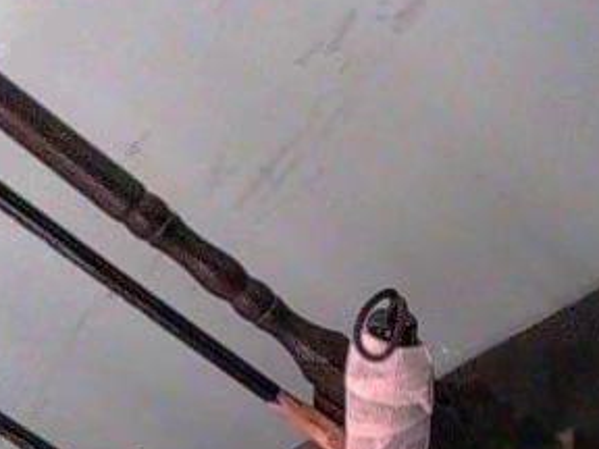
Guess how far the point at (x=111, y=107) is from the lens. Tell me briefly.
The point at (x=111, y=107) has a depth from the camera of 43.1 cm.
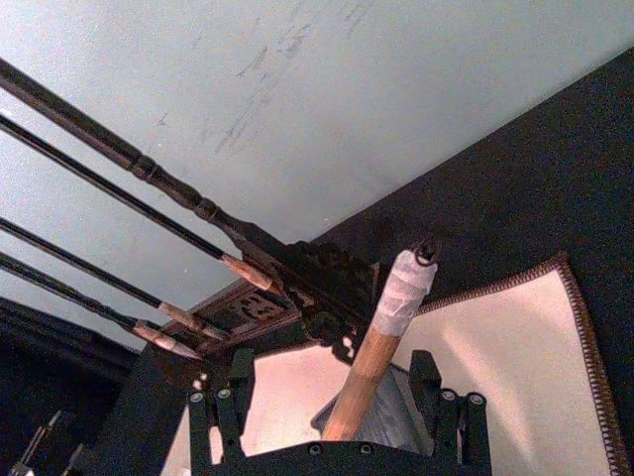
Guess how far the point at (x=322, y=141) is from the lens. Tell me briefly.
The point at (x=322, y=141) has a depth from the camera of 37.5 cm.
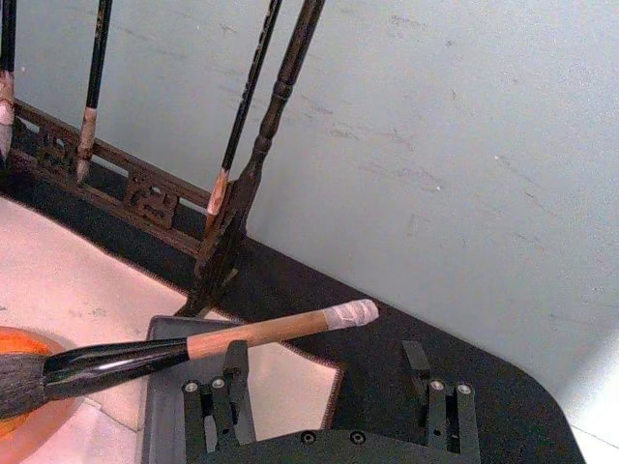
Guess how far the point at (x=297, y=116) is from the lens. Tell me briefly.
The point at (x=297, y=116) has a depth from the camera of 42.3 cm.
